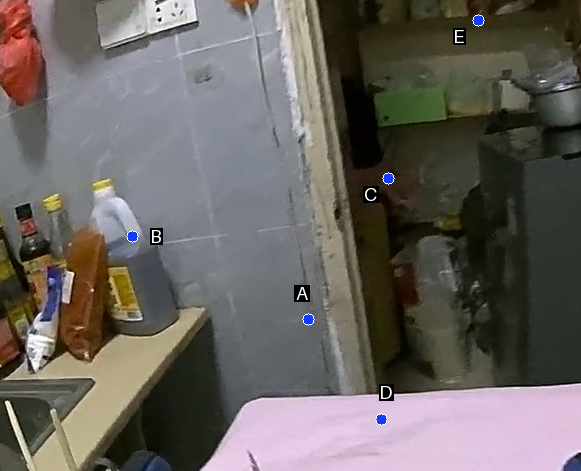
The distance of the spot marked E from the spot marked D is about 183 centimetres.
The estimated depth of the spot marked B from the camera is 82 centimetres.
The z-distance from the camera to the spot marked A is 88 centimetres.
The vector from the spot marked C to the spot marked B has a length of 124 centimetres.
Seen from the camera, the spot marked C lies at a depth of 189 centimetres.
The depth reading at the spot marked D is 51 centimetres.
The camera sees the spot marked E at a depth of 188 centimetres.
